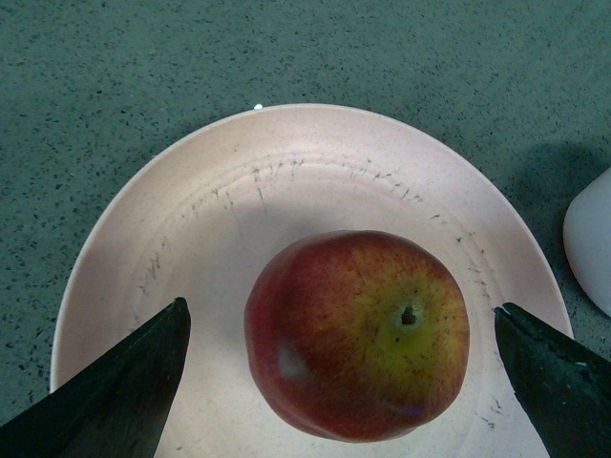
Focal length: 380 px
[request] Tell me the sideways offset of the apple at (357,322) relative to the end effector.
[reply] 0.6 cm to the right
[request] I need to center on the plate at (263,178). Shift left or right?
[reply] left
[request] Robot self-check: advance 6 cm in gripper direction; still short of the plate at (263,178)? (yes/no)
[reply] yes
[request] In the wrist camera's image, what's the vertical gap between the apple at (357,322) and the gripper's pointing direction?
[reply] 0.7 cm down
